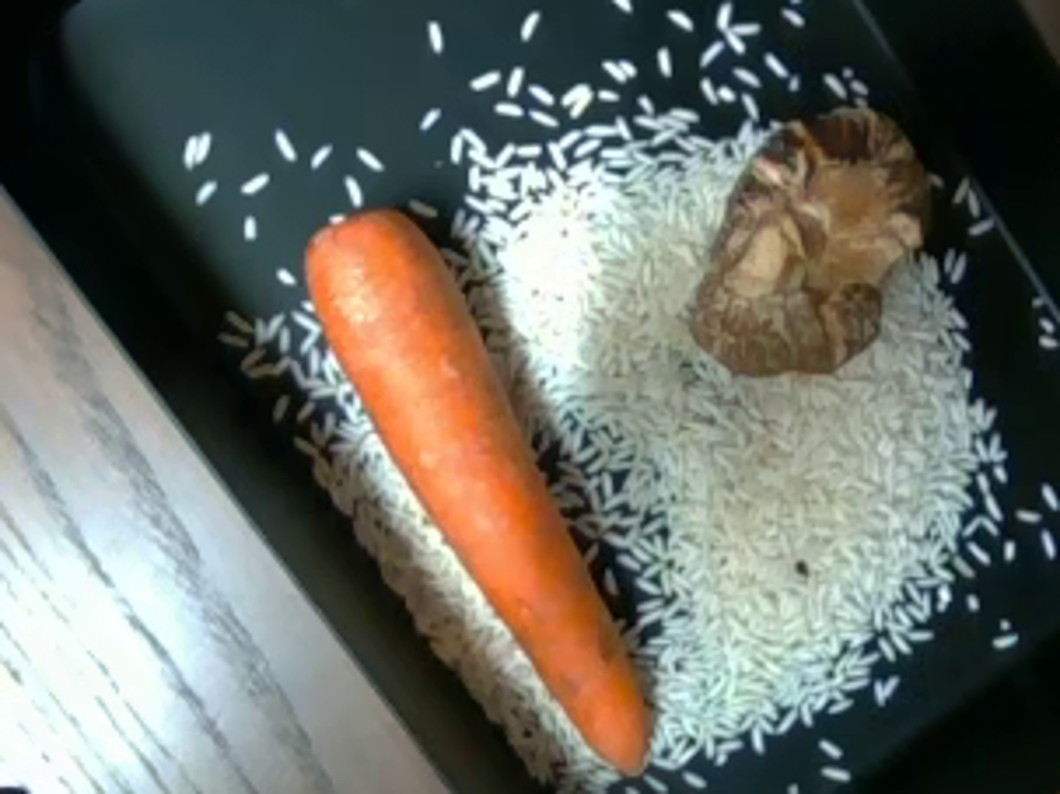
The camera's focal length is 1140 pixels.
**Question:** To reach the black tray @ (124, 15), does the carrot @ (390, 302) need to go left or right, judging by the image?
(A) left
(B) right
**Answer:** (A) left

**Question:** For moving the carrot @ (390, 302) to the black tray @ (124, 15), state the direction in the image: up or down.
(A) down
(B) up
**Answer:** (B) up

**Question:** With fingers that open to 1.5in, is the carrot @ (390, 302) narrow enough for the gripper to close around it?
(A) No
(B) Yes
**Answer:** (B) Yes

